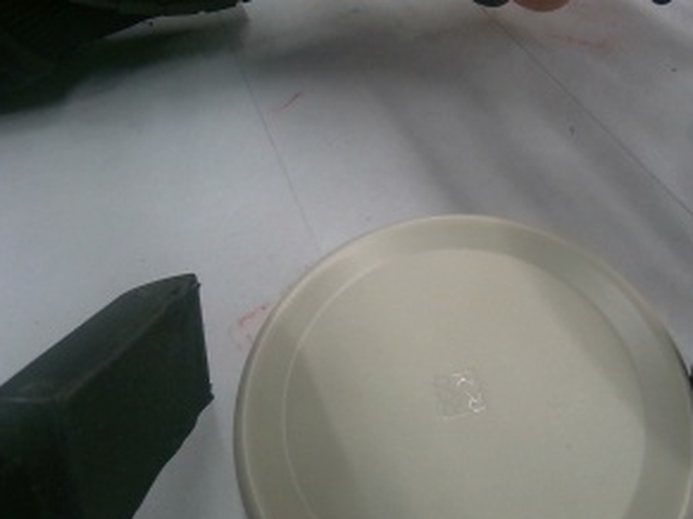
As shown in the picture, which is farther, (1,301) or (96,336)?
(1,301)

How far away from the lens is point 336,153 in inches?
6.18

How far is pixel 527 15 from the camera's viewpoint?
7.25 inches

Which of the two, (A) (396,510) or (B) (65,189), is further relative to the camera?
(B) (65,189)

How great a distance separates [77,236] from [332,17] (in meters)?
0.12

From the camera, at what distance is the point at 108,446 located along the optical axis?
68 millimetres

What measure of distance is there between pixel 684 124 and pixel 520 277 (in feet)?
0.29

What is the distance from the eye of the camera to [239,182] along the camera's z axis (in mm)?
157

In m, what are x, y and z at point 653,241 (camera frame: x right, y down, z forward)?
(0.077, -0.005, 0.122)

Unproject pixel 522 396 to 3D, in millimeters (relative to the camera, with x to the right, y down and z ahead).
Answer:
(31, 24, 88)

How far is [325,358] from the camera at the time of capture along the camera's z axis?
98 mm

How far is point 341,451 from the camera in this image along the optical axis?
88mm

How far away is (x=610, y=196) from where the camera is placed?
5.20 inches

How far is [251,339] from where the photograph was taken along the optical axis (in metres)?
0.12

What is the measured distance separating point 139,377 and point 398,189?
9.1 centimetres

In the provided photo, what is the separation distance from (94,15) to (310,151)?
3.21 inches

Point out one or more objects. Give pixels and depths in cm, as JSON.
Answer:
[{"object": "cream lid", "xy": [470, 396], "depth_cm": 9.0}]

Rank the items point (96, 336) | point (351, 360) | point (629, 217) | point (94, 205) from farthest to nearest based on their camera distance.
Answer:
1. point (94, 205)
2. point (629, 217)
3. point (351, 360)
4. point (96, 336)
